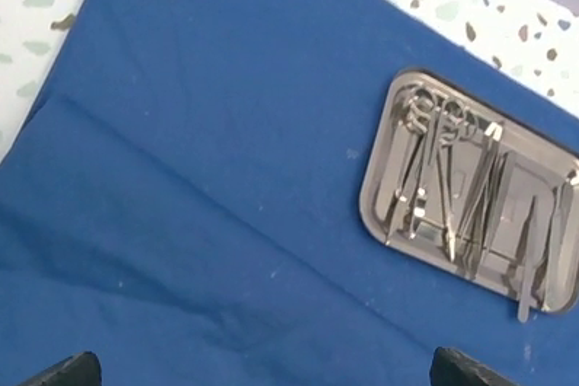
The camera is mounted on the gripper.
the shiny steel tray at pixel (467, 190) forward separation from the fingertips along the approach axis = 30.8 centimetres
the blue cloth at pixel (166, 226) left/right of gripper = left
the shiny steel tray at pixel (467, 190) lateral offset from jaws = right: 16.3 centimetres
